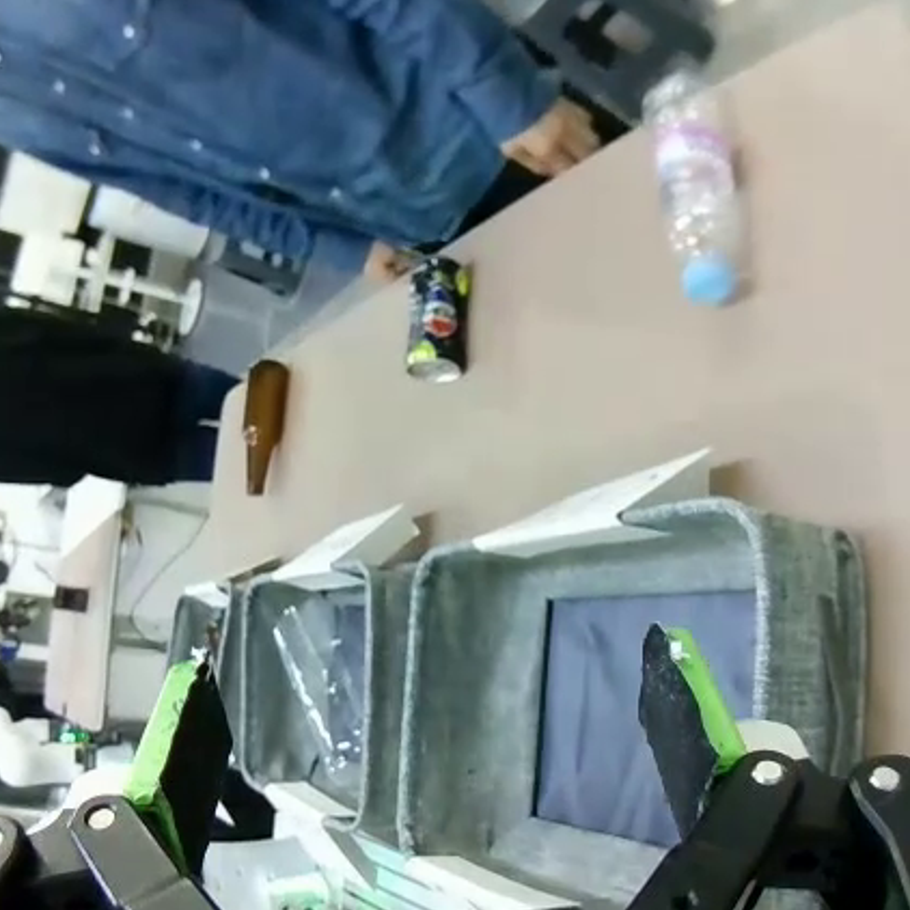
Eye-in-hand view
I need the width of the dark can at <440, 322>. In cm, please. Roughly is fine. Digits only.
6
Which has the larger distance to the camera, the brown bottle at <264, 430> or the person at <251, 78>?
brown bottle
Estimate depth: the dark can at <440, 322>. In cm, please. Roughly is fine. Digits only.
71
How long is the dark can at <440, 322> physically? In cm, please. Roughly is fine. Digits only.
12
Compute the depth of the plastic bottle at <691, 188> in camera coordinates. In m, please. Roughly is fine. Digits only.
0.46
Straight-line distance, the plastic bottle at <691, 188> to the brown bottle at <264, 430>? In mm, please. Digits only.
737
